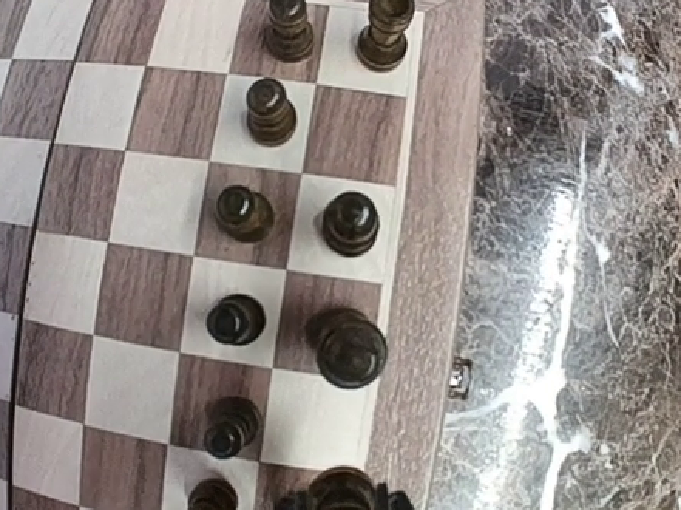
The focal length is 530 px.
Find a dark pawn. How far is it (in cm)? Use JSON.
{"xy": [349, 343], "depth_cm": 10.9}
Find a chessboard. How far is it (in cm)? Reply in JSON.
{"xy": [44, 363], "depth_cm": 15.6}
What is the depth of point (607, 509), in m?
0.177
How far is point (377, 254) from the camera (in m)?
0.163
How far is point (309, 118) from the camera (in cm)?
16.8
